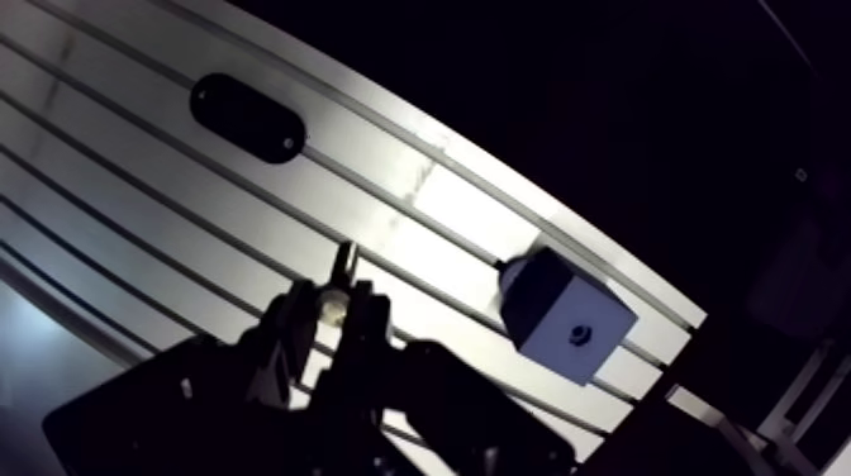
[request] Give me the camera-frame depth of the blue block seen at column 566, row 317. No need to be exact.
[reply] Close to 35 cm.
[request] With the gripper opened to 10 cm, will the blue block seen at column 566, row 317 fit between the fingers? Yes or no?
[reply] Yes
